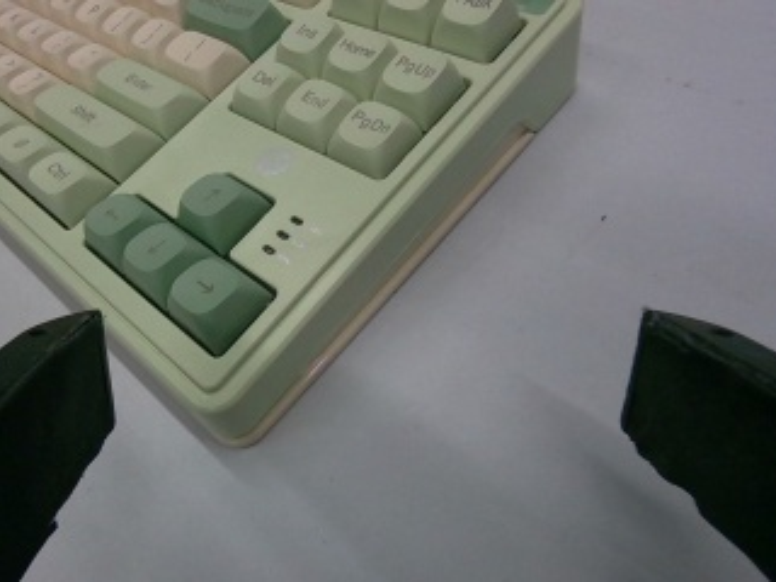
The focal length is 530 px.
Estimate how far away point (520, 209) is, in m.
0.147
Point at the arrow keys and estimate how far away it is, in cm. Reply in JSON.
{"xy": [173, 248], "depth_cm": 12.3}
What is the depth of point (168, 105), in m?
0.153
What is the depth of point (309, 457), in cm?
12.0
